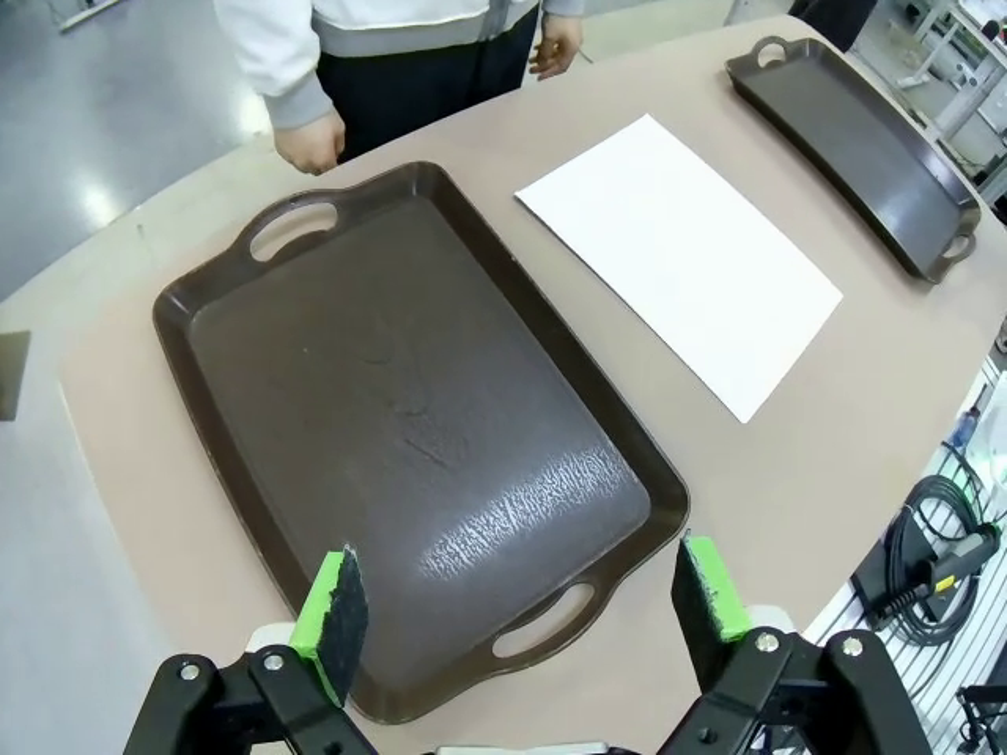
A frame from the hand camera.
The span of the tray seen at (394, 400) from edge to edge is 29 cm.
